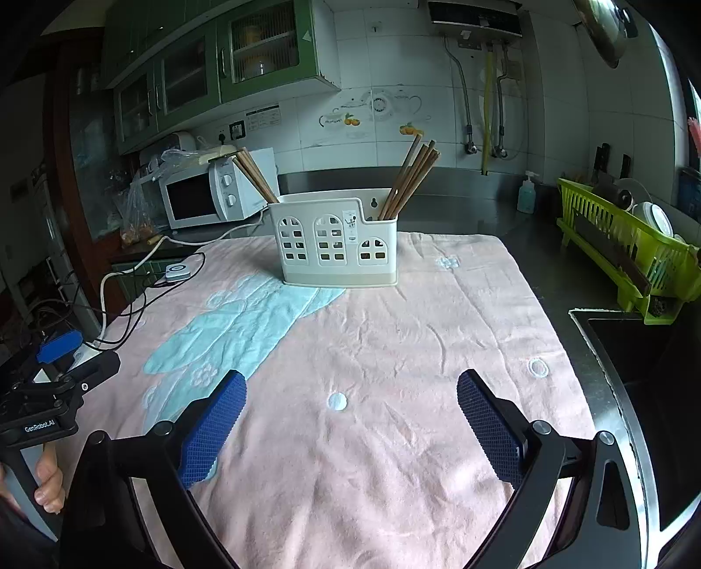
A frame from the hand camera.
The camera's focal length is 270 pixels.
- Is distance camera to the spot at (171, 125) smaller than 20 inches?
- no
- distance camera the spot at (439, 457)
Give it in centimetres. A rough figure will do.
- approx. 19 centimetres
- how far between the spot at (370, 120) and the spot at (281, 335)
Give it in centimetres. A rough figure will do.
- approx. 99 centimetres
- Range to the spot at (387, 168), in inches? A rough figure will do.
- approx. 40 inches
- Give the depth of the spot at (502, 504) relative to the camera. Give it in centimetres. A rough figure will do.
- approx. 14 centimetres
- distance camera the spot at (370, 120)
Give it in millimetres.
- approx. 929 millimetres
